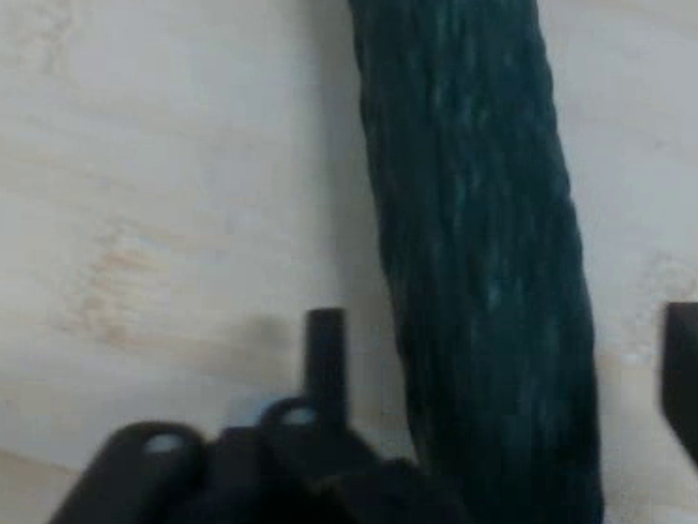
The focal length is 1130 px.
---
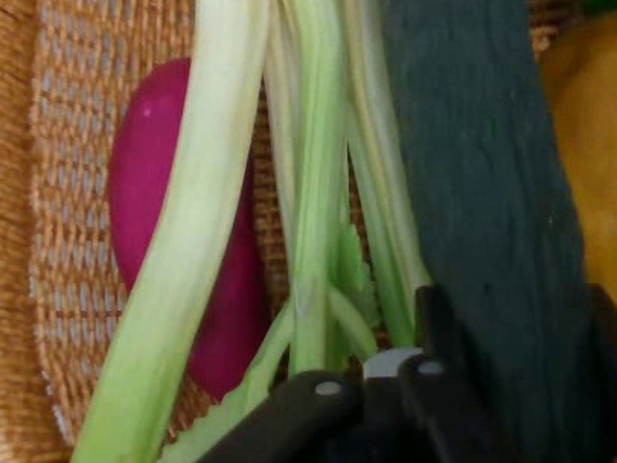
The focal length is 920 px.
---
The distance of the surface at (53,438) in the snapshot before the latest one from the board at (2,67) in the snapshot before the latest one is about 7.4 cm.
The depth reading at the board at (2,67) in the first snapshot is 22.3 cm.
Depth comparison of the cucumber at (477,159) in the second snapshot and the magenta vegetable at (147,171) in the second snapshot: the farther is the magenta vegetable.
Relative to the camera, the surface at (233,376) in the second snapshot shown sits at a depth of 28.4 cm.
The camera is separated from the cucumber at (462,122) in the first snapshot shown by 18.8 cm.
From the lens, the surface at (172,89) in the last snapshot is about 29.8 cm away.
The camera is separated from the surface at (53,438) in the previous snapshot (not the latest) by 20.9 cm.
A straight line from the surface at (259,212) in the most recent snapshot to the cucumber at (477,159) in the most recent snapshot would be 15.4 cm long.
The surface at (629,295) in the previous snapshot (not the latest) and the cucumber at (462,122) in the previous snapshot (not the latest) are 5.7 cm apart.
